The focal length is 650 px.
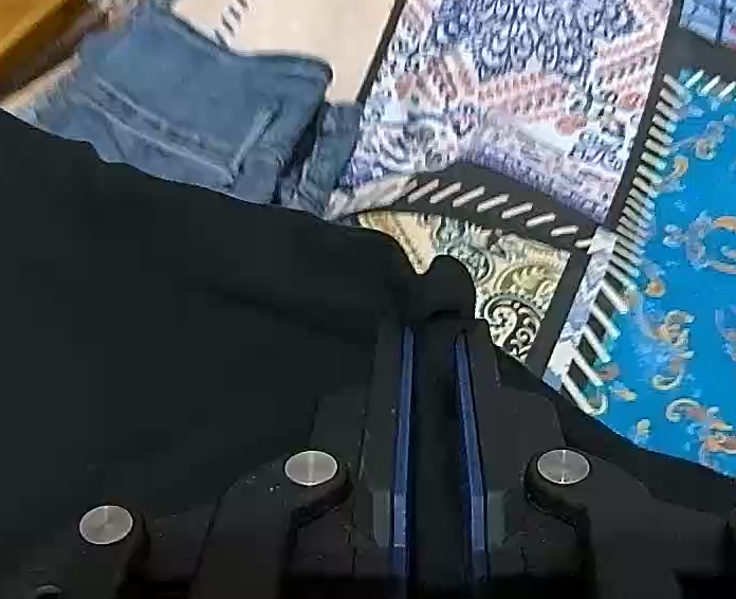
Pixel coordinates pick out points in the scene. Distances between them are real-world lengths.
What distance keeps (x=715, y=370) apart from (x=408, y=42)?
25.7 centimetres

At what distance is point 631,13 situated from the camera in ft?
1.098

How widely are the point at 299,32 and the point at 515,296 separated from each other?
243mm

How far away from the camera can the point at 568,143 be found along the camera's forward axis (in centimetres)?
31.2

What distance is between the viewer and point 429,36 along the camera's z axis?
35.8cm

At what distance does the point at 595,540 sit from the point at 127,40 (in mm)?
376

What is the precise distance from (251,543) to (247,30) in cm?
37.2

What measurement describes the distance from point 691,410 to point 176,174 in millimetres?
256

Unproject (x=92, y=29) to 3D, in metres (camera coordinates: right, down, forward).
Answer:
(-0.305, -0.277, 0.615)

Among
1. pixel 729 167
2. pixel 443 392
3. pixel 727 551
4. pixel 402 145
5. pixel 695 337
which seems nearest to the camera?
pixel 727 551

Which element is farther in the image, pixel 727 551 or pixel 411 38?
pixel 411 38

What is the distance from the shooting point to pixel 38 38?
1.728 ft

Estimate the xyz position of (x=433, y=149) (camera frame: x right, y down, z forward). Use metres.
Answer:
(0.032, -0.074, 0.315)

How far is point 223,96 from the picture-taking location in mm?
330

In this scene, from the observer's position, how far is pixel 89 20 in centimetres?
60.3

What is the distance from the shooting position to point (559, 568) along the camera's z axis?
6.9 cm

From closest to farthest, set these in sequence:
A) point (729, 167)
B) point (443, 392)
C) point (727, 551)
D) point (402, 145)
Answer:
point (727, 551) → point (443, 392) → point (729, 167) → point (402, 145)

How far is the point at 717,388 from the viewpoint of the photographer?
0.662ft

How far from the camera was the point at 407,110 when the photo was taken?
0.341 m

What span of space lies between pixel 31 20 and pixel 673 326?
581 mm

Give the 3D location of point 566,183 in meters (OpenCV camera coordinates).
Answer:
(0.088, -0.050, 0.277)
